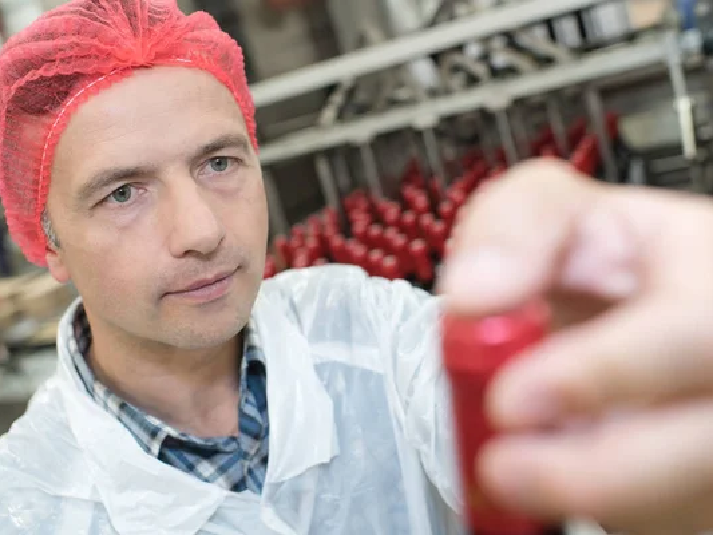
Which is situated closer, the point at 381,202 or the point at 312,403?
the point at 312,403

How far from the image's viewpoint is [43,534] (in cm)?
94

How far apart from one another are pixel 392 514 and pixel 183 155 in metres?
0.71

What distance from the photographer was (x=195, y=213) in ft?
3.11

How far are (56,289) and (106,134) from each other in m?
3.34

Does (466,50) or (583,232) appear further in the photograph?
(466,50)

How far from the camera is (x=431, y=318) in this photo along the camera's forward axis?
3.59 ft

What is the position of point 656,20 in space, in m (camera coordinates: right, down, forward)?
(1.49, -1.22, 3.14)

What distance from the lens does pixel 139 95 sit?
3.23ft

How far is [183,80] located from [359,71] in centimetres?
131

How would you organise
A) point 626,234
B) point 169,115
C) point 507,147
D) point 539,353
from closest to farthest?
point 539,353 < point 626,234 < point 169,115 < point 507,147

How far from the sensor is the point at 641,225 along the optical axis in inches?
16.5

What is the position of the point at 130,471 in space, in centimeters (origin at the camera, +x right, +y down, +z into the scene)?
(-35, 32, 98)

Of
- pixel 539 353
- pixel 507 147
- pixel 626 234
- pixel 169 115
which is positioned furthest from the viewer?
pixel 507 147

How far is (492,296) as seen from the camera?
33cm

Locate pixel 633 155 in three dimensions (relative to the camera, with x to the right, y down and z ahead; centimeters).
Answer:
(122, -49, 279)

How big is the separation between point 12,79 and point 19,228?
0.30 meters

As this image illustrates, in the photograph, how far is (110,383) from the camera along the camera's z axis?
3.80 ft

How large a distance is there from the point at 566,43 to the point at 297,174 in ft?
6.29

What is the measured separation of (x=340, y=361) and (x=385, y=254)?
99 centimetres

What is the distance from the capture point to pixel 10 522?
0.92 metres

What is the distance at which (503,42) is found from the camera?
2852 millimetres

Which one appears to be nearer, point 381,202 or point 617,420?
point 617,420
